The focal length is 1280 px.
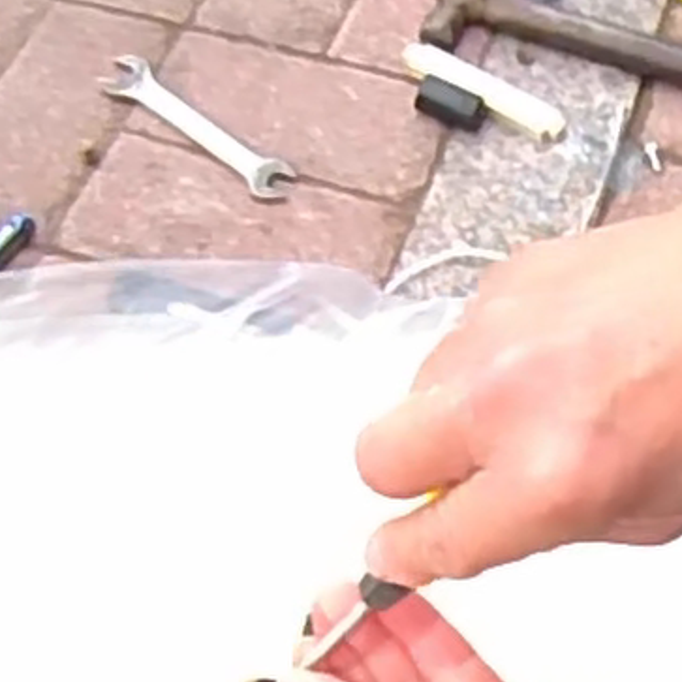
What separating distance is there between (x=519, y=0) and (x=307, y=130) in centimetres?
17.3

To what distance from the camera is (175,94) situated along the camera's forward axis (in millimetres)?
792

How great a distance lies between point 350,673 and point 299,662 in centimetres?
1.5

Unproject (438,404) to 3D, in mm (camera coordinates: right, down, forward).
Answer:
(22, 14, 299)

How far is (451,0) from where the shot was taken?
2.667ft

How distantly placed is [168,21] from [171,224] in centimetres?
17.3

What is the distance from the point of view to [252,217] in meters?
0.75

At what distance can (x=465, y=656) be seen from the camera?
0.38 metres

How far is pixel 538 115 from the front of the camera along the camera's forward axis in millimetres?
780

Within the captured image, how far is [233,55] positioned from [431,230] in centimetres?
18.4

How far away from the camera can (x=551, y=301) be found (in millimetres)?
298

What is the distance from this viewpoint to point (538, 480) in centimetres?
27.9

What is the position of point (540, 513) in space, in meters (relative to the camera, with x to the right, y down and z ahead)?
(0.043, 0.037, 0.282)

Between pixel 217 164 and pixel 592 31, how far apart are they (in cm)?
25.6

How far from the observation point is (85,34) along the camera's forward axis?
32.48 inches

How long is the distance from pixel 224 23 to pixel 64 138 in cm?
13.7

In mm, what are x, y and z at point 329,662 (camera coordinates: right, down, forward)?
(-4, 95, 391)

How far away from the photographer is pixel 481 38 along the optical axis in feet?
2.68
